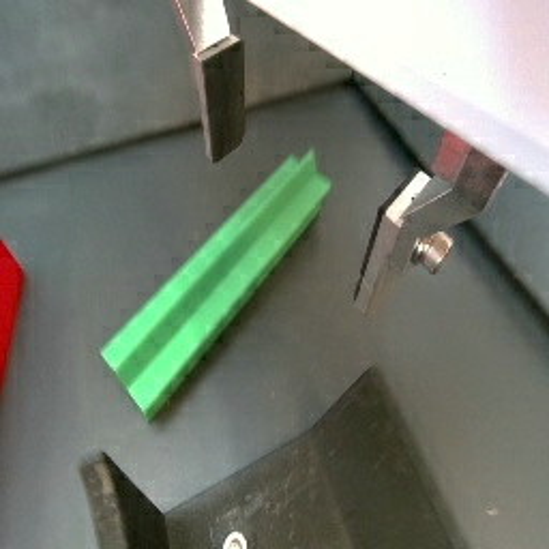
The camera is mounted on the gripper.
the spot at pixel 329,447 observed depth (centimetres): 15.1
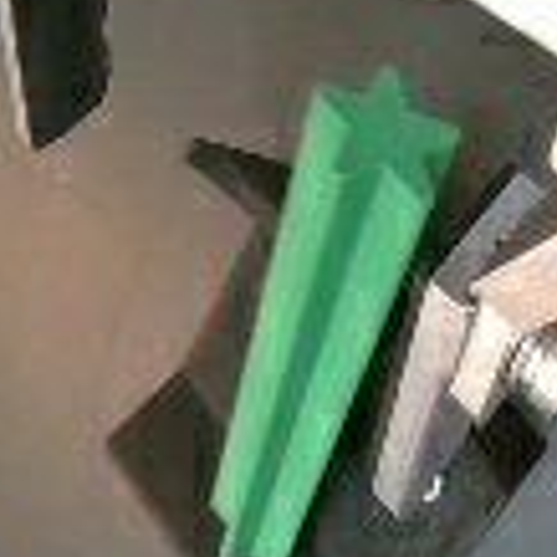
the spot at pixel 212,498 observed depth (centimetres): 30.4
